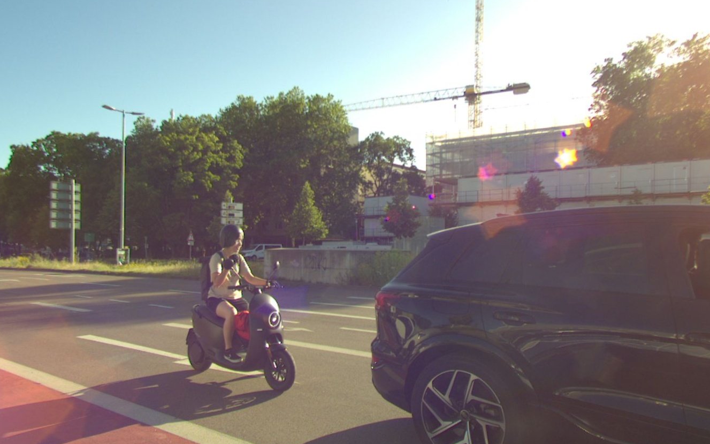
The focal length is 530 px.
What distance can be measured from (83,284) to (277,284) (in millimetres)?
17624

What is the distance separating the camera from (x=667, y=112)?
50106 millimetres

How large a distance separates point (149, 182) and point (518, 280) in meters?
66.2

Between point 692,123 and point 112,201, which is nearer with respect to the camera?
point 692,123

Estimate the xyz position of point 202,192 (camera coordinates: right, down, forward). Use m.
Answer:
(-18.16, -3.42, 62.62)

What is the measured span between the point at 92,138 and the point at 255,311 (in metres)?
80.1

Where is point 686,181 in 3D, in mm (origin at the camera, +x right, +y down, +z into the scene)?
(26027, -3035, 43520)

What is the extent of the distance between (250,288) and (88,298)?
11.4 meters

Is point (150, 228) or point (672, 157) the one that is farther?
point (150, 228)

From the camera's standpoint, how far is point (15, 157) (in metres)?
77.6

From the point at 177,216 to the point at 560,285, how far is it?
61392mm

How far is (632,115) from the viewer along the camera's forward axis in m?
52.8

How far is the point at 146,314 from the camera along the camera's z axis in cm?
1130

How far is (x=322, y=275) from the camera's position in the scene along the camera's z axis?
670 inches

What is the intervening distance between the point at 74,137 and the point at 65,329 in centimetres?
7351

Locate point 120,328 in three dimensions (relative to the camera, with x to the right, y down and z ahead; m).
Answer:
(-4.21, 1.85, 9.31)

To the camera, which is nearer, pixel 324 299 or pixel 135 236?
pixel 324 299

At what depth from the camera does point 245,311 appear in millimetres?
5782

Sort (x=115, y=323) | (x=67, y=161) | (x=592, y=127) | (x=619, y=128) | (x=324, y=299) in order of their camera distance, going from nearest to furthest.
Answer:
(x=115, y=323)
(x=324, y=299)
(x=619, y=128)
(x=592, y=127)
(x=67, y=161)

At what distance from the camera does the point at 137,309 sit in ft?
40.1

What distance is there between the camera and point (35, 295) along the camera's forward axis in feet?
52.1

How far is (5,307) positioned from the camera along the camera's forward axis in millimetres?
12901

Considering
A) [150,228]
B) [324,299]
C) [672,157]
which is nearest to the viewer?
[324,299]
